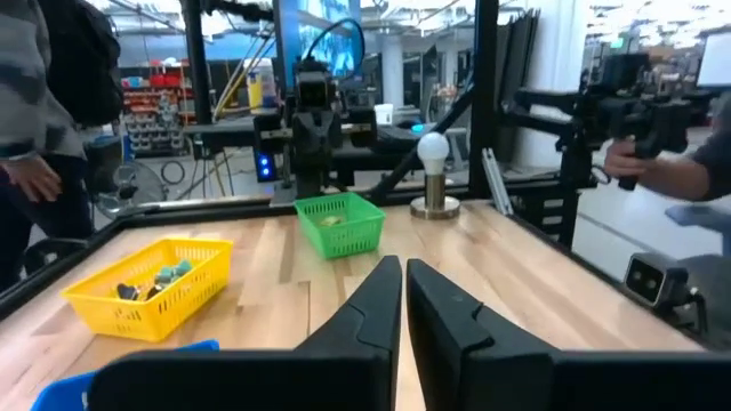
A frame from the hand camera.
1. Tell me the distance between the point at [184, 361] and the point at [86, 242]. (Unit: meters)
0.736 meters
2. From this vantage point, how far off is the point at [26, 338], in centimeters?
40.4 centimeters
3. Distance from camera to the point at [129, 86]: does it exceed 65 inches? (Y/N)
Y
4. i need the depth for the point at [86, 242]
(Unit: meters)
0.612 meters
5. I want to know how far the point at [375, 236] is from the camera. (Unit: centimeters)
58.3 centimeters
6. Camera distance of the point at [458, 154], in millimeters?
847 millimeters
